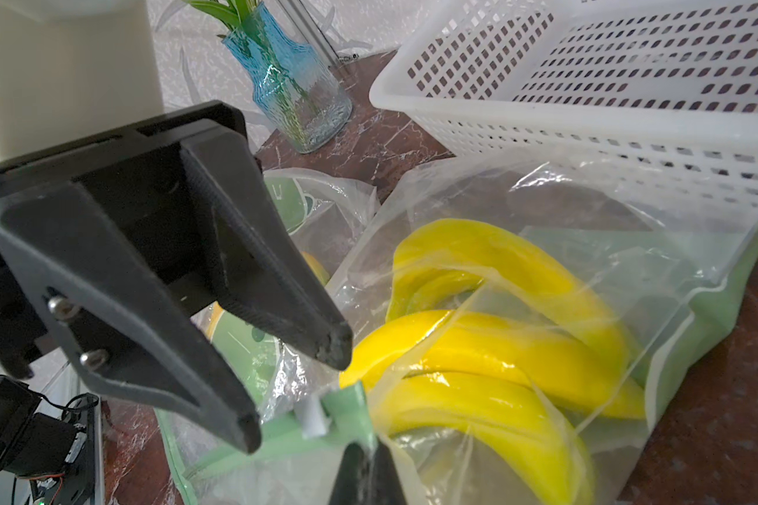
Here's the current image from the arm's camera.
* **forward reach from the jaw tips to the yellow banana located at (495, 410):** 2.2 inches.
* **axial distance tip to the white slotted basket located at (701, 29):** 10.9 inches.
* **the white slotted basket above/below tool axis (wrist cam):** Up: 3.3 inches.
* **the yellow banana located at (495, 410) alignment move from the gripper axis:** Right: 2.2 inches and down: 1.9 inches.
